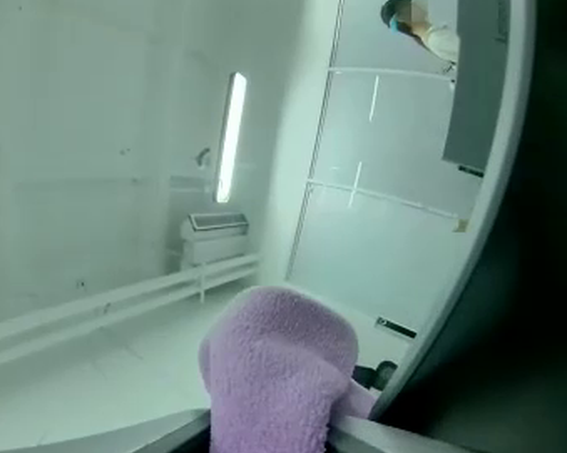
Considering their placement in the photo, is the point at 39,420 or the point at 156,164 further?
the point at 156,164

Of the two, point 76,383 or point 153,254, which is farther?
point 153,254

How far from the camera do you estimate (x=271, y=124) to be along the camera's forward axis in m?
2.973

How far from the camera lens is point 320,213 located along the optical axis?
9.108ft

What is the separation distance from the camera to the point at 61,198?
1717mm

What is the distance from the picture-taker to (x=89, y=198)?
1.945 metres

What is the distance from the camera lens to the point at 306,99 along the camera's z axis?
274.9cm

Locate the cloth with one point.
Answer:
[276, 358]

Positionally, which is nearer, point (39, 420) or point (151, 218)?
point (39, 420)

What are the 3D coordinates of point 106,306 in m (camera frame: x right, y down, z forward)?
(-1.387, 0.578, 1.614)

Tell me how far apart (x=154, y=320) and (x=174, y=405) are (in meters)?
1.034

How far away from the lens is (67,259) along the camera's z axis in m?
1.784

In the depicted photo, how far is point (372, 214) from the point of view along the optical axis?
2.514 m

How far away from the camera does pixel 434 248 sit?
2.246 metres

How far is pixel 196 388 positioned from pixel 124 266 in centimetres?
157.9

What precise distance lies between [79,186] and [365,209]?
2685 millimetres

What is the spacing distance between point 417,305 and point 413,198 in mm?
1034

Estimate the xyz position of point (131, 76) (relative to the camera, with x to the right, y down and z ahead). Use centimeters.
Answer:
(-137.3, -150.9, 207.6)
